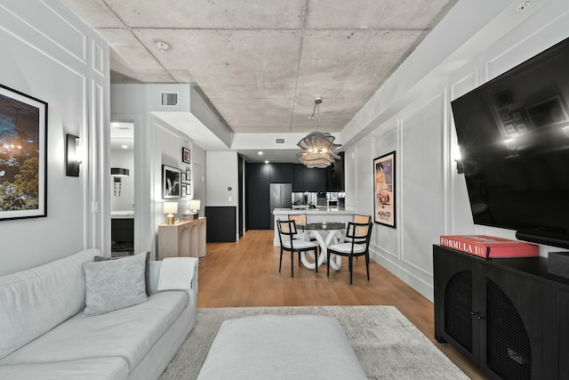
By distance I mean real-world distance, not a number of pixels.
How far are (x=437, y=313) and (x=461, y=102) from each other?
177 cm

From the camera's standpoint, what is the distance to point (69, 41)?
251 cm

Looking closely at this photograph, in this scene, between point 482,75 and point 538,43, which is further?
point 482,75

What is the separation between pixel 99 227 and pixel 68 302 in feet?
3.47

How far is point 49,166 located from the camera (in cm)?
227

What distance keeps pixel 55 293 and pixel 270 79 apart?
10.8 feet

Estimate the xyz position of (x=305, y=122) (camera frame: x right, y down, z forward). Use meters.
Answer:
(0.46, -1.48, 6.21)

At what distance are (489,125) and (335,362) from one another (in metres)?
1.89

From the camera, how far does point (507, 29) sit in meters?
2.10

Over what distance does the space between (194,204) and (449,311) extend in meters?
4.72

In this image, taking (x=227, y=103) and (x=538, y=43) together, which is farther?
(x=227, y=103)

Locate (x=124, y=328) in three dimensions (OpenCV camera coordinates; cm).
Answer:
(-102, 89, 182)

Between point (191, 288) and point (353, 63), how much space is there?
3089 millimetres

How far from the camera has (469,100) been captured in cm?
216

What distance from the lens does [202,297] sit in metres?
3.61

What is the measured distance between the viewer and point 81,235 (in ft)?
8.65

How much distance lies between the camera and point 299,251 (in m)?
4.52

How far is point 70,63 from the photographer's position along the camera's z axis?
99.4 inches

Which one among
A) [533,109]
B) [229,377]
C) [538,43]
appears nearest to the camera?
[229,377]

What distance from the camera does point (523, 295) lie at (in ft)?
5.29

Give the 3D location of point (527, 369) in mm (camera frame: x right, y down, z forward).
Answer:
(1366, 1009, 1598)

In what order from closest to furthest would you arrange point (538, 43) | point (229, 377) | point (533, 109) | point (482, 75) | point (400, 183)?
point (229, 377) < point (533, 109) < point (538, 43) < point (482, 75) < point (400, 183)

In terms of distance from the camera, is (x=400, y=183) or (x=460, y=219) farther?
(x=400, y=183)
